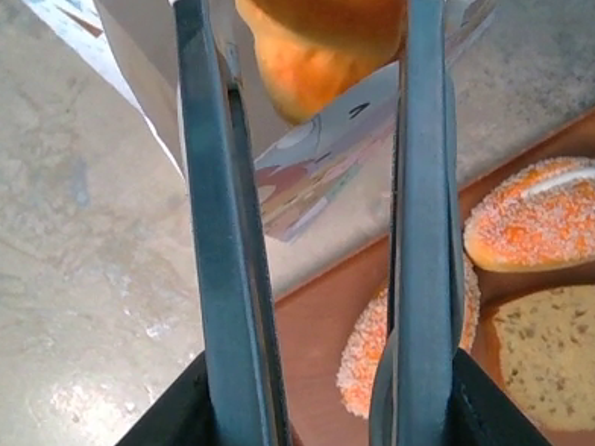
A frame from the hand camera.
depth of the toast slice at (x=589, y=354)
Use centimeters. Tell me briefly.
34.8 cm or so.

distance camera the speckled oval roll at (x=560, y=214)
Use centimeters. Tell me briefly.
About 32.9 cm.

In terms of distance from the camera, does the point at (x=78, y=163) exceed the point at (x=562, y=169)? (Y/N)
Y

